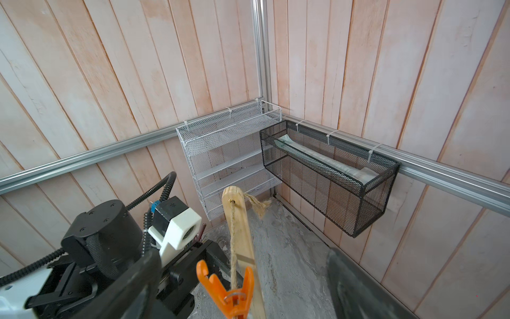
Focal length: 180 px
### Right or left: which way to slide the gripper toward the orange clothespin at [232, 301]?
To center on the orange clothespin at [232, 301], the arm must translate left.

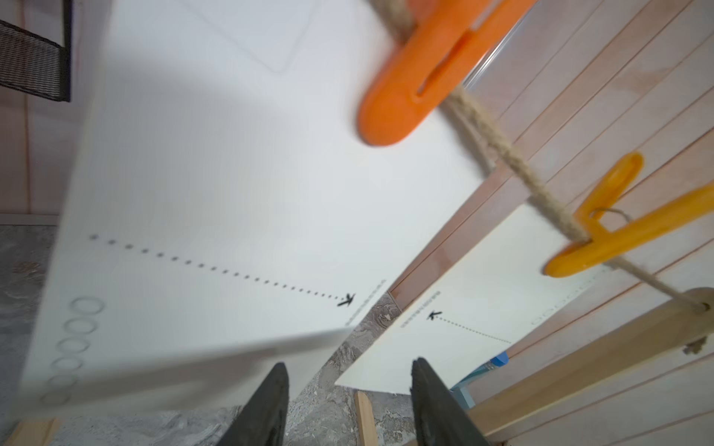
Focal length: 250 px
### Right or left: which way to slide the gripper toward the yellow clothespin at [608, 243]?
To center on the yellow clothespin at [608, 243], the arm must translate right.

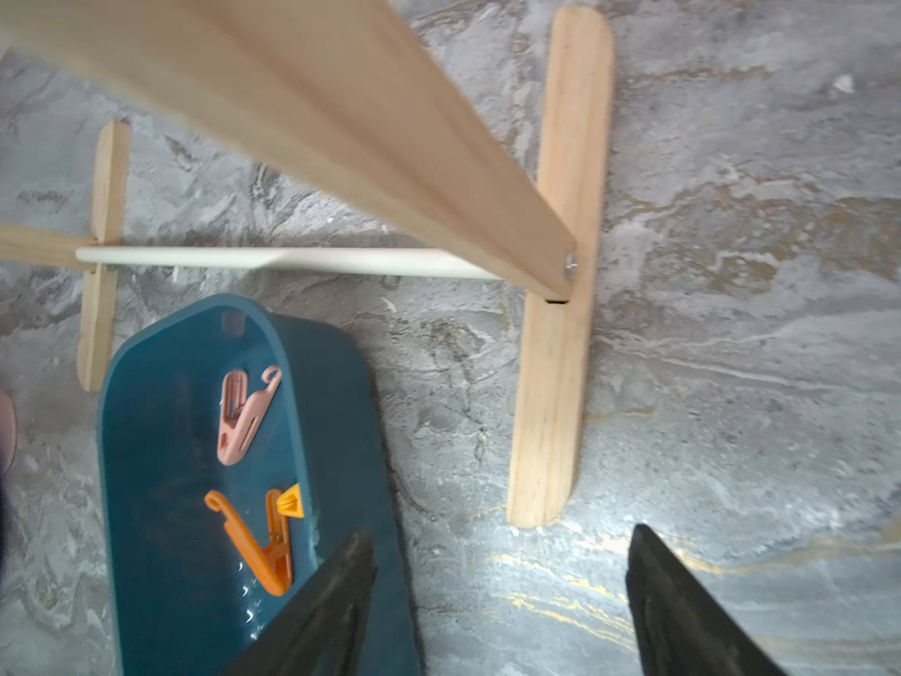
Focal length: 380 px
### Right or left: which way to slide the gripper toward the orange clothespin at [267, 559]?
To center on the orange clothespin at [267, 559], the arm must translate left.

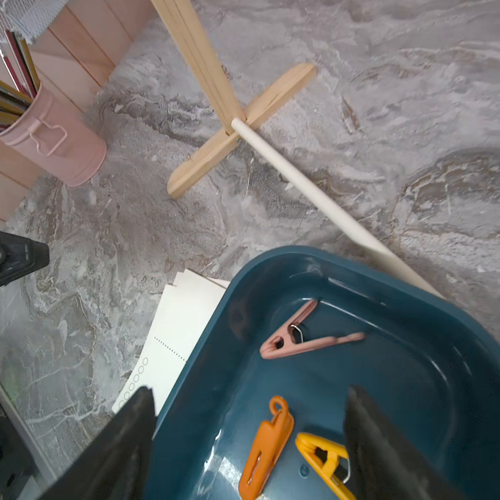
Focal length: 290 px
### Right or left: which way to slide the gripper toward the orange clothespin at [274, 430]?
To center on the orange clothespin at [274, 430], the arm must translate right.

